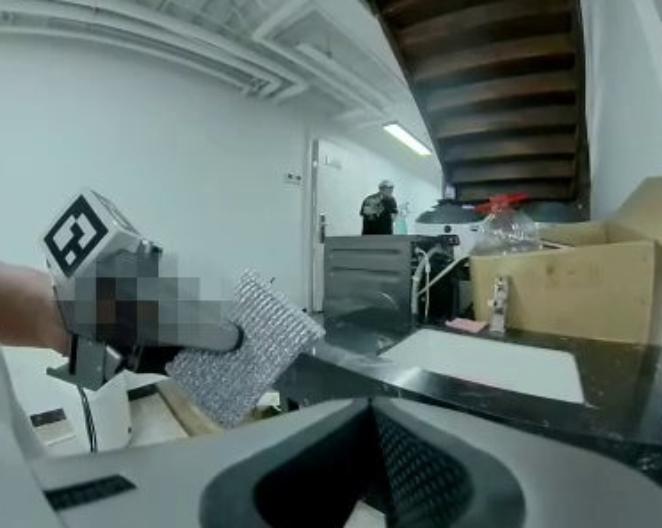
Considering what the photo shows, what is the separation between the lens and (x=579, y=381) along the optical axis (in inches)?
14.12

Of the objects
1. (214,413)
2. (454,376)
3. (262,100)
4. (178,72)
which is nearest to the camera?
(214,413)

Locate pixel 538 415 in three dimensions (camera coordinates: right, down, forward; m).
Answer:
(0.302, 0.230, 0.295)

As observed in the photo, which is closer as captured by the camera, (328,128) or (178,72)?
(178,72)

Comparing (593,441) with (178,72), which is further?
(178,72)

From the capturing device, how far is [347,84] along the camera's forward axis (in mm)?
2356

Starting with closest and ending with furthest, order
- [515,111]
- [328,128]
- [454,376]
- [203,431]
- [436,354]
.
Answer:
[454,376] → [436,354] → [203,431] → [515,111] → [328,128]

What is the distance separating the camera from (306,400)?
0.615 metres

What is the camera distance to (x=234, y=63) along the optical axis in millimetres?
1906

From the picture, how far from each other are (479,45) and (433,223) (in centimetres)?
135.8

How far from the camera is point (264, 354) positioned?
0.223 meters

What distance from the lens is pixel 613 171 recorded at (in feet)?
3.542

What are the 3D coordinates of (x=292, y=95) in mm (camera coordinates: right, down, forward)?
(-408, -1617, 2380)

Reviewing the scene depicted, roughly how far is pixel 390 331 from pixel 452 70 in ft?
6.353

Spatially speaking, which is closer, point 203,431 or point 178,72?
point 203,431

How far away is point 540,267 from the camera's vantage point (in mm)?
623

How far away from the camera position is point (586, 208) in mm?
1770

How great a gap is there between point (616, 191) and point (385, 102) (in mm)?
2397

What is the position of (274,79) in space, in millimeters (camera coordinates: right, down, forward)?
(-550, -1654, 2178)

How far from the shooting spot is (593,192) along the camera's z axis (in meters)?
1.632

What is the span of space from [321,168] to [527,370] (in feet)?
9.625

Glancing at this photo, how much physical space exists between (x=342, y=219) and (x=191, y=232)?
1754 millimetres

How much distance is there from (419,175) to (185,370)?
4.819 meters
